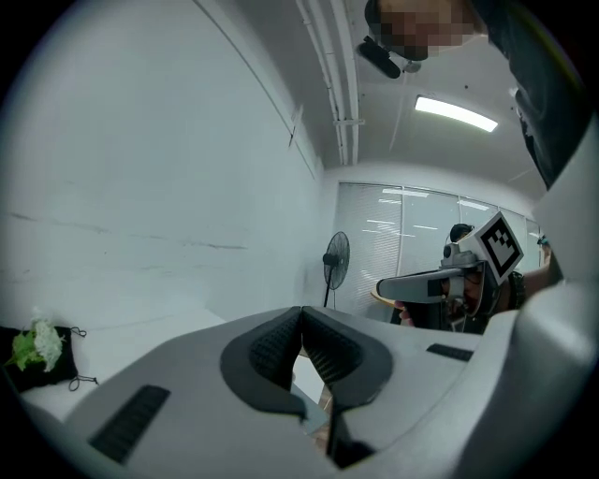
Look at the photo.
**Question:** distance from camera to pixel column 267, row 251? Reply in plain English.
**Answer:** Approximately 1050 millimeters.

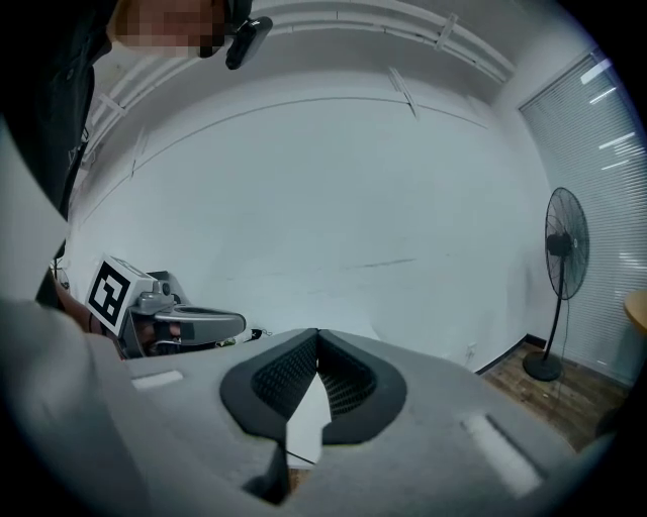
**Question:** distance from camera to pixel column 221, row 181? Reply in plain English.
**Answer:** Approximately 748 millimeters.

